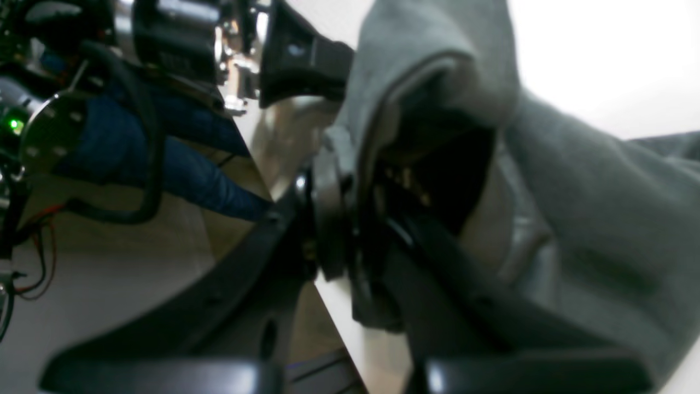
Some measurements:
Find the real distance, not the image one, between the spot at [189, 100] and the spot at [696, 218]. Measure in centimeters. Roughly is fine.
111 centimeters
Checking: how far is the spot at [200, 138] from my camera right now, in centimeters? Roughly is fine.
102 centimeters
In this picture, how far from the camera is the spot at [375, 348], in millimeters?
212 millimeters
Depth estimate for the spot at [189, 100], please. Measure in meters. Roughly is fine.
0.95 meters
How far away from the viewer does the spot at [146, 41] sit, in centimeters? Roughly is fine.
18 centimeters
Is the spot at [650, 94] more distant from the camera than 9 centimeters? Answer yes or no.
yes
